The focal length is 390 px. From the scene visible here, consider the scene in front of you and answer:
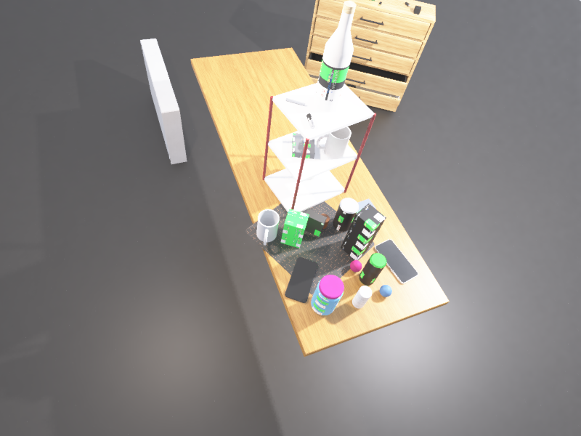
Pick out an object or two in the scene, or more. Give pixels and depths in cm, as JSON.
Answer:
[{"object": "box", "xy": [362, 231], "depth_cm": 121.1}, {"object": "mug", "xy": [334, 144], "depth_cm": 126.7}]

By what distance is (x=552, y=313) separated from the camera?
212.5 centimetres

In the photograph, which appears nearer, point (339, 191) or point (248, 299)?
point (339, 191)

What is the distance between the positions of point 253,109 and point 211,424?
135.4 centimetres

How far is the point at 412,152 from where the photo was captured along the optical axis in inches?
106.58

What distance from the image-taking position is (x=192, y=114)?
8.718ft

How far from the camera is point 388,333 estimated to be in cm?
194.8

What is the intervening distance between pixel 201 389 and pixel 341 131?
1245 mm

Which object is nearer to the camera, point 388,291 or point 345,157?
point 388,291

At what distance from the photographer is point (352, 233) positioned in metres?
1.26

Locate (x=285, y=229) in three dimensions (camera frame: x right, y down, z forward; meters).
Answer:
(-0.018, 0.037, 1.265)

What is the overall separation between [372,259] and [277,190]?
46.2cm

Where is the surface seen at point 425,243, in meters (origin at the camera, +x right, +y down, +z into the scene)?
(0.793, 0.148, 2.287)

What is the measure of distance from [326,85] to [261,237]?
53.0 centimetres

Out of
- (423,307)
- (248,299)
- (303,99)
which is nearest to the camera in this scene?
(303,99)

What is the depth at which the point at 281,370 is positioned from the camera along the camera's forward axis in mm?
1784

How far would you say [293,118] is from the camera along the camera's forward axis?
44.51 inches

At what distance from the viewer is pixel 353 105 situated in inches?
47.20
